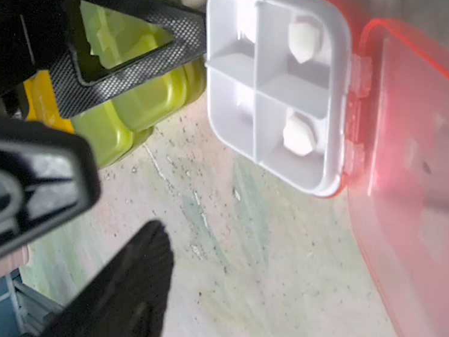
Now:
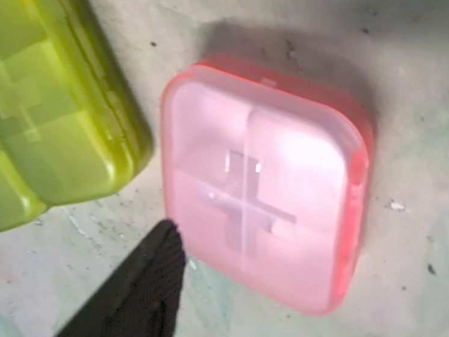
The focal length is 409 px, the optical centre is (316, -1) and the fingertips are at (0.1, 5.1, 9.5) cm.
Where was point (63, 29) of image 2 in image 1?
out of view
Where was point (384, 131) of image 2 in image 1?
[374, 20]
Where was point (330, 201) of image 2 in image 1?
[326, 83]
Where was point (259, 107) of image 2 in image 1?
out of view
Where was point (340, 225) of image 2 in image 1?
[334, 105]
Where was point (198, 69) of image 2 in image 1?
out of view
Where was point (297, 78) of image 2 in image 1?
out of view
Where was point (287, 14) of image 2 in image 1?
out of view
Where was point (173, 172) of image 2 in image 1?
[209, 77]
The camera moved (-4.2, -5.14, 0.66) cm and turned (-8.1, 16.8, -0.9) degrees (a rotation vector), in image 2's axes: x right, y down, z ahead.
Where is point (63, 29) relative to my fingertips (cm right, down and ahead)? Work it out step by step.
Same point in image 1: out of view, so can't triangulate
Depth: about 15.4 cm
Right of the camera = (x - centre x) * depth / focal length = (63 - 316) * 15.4 / 409 = -9.5 cm
Down from the camera = (y - centre y) * depth / focal length = (29 - (-1)) * 15.4 / 409 = 1.1 cm
Offset = (right, down, depth) - fingertips = (-9.5, 1.1, 15.4) - (0.1, 5.1, 9.5) = (-9.6, -4.0, 5.9) cm
Is that point where the fingertips would close? no
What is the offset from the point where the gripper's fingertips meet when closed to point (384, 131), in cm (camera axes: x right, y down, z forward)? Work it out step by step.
Same point in image 1: (374, 20)
Lens distortion: small
Without the rotation = (374, 20) rotated by (8.1, -16.8, 0.9) degrees = (253, -38)
Shift in y = -38 - 131 = -169 px
Pixels from centre = -38 - (-1) = -37 px
Depth = (focal length * move down - pixels from centre * move ahead) / shift = (409 * (-5.14) - (-37) * 0.66) / (-169) = (-2102.26 - (-24.42)) / (-169) = -2077.84 / (-169) = 12.3 cm
Right of the camera: about 2.0 cm
Down from the camera: about 3.7 cm
Offset = (right, down, depth) - fingertips = (2.0, 3.7, 12.3) - (0.1, 5.1, 9.5) = (1.9, -1.4, 2.8) cm
Is that point where the fingertips would close? no
